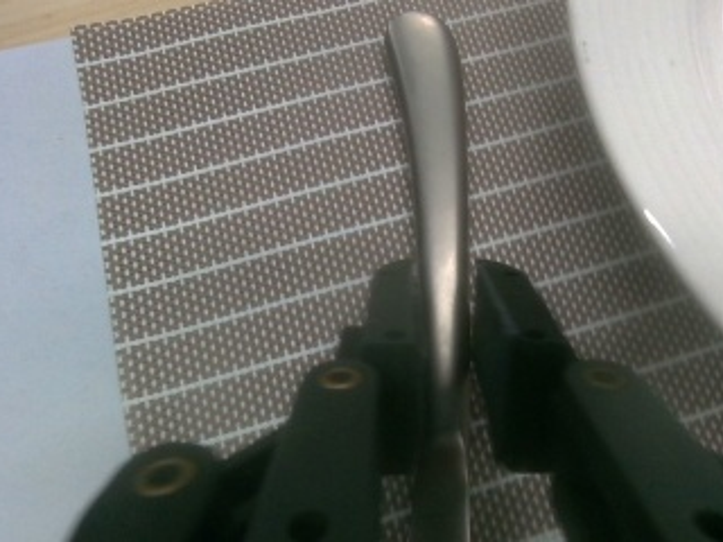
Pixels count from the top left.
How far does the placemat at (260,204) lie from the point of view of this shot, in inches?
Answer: 4.8 inches.
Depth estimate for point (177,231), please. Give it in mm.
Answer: 122 millimeters.
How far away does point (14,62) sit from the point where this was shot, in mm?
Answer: 137 millimeters.
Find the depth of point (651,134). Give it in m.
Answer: 0.087 meters.
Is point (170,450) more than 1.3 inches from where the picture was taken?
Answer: Yep.
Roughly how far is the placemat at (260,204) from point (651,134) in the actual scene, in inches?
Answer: 3.4 inches.
